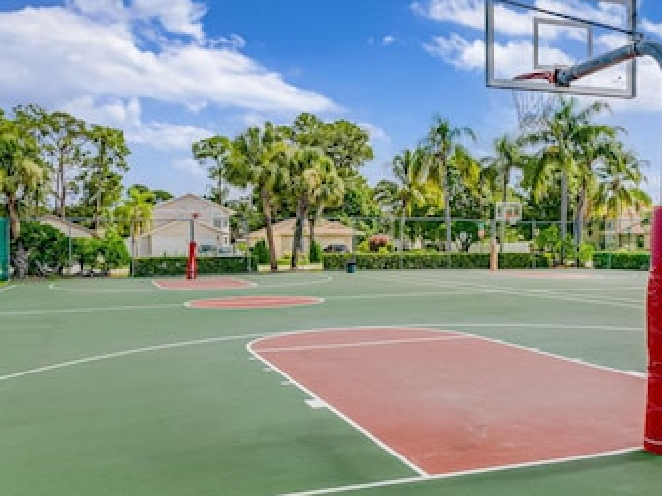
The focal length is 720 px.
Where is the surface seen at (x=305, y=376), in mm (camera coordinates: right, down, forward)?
(-263, 1427, 8023)

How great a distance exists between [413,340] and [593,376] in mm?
3384

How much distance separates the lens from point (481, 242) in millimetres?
39189

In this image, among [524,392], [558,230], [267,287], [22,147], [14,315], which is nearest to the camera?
[524,392]

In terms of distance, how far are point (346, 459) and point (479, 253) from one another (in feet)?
109

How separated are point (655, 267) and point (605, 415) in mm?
1697

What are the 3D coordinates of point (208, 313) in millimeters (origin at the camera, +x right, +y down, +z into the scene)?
(-2507, 1371, 15434)

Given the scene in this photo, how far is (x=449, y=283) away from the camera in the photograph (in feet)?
81.1

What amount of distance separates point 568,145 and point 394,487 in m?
36.0

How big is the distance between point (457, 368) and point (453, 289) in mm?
13797

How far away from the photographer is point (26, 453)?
5.45 meters

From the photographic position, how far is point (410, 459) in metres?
4.90

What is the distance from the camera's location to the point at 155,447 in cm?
548

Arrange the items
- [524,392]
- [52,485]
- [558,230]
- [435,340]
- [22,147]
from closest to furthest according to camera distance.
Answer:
[52,485] < [524,392] < [435,340] < [22,147] < [558,230]

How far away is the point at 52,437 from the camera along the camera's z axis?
19.3ft

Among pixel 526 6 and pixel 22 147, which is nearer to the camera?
pixel 526 6

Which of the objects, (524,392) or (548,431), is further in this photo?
(524,392)

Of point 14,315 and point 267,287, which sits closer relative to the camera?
point 14,315

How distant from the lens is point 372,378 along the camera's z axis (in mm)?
7825

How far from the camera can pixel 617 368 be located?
26.5ft

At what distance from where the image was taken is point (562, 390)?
6.94 meters

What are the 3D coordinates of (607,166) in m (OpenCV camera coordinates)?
(15.36, -4.52, 38.23)

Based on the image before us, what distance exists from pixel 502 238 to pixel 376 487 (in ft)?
115
